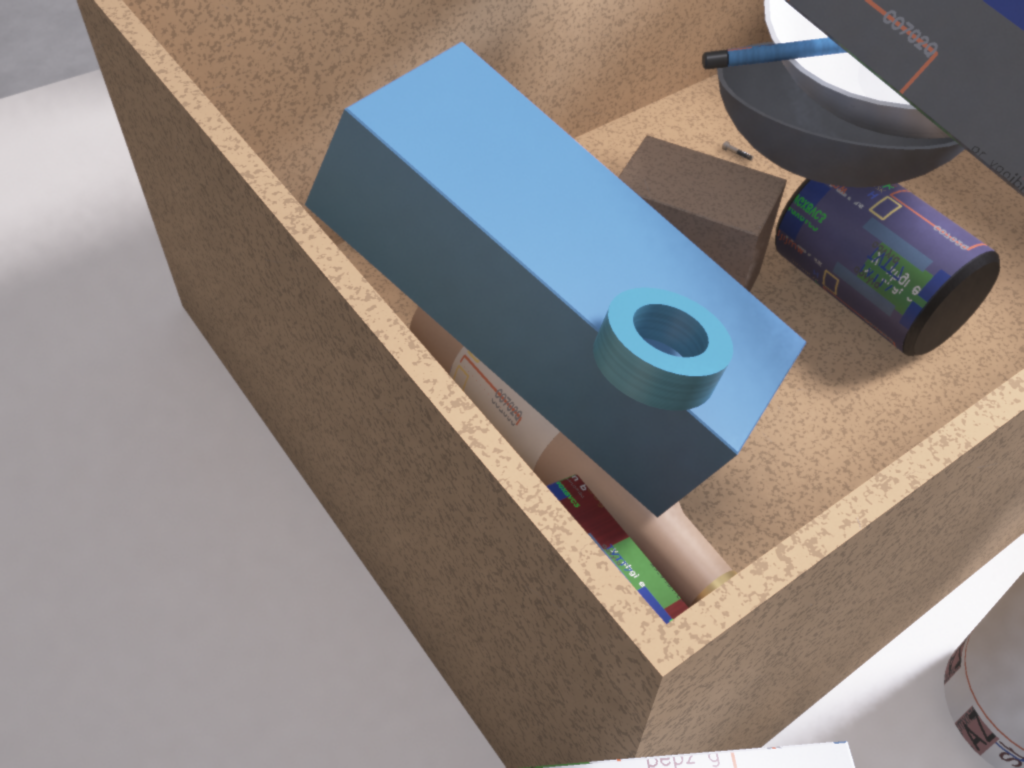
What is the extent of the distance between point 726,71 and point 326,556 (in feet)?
1.167

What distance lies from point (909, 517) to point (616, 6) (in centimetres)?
46.0

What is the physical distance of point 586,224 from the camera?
1.482 feet

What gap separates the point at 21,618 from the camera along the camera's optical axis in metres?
0.484

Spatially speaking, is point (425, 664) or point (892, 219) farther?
point (892, 219)

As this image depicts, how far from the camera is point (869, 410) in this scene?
57.0 centimetres

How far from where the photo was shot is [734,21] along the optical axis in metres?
0.742

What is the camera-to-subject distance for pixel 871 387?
580 millimetres

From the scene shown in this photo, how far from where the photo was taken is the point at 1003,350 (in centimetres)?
60.0

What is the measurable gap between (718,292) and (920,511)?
0.603 feet

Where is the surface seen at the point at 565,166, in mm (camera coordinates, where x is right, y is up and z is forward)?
(25, 101, 467)

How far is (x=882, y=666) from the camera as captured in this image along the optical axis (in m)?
0.477

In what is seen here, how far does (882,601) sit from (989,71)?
0.229 m

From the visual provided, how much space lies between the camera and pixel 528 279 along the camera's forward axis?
16.65 inches

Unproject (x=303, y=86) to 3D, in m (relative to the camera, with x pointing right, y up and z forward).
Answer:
(-0.114, 0.163, 0.549)

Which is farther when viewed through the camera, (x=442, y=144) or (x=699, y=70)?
(x=699, y=70)

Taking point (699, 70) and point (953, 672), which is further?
point (699, 70)
